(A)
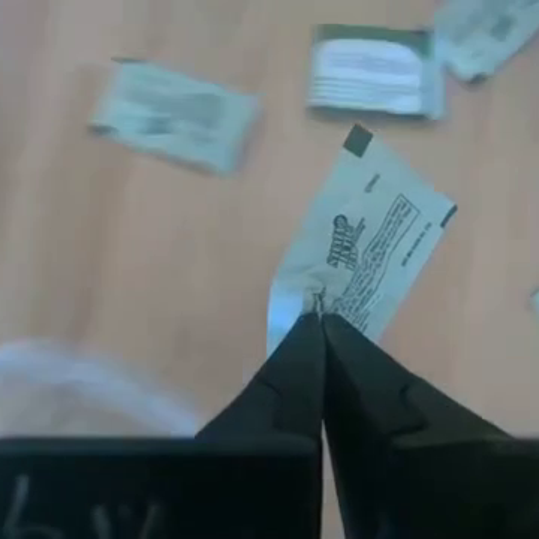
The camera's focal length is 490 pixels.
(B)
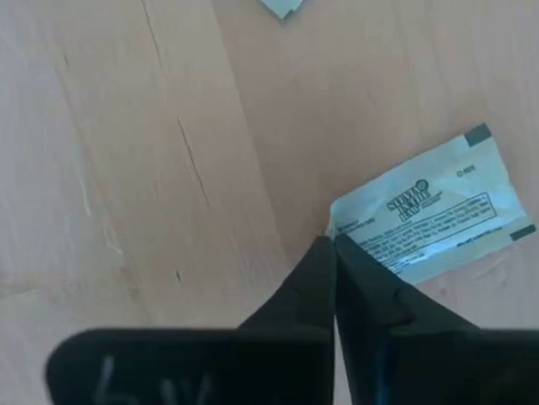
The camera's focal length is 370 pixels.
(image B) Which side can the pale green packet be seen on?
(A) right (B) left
A
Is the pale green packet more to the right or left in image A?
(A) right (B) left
B
